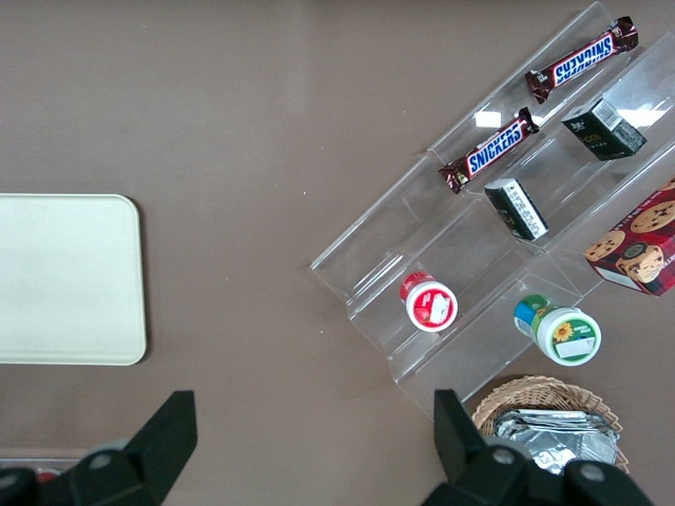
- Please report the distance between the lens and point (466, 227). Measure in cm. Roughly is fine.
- 60 centimeters
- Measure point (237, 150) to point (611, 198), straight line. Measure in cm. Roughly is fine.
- 48 centimeters
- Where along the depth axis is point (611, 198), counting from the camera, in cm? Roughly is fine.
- 48 centimeters
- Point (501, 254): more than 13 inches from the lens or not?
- yes
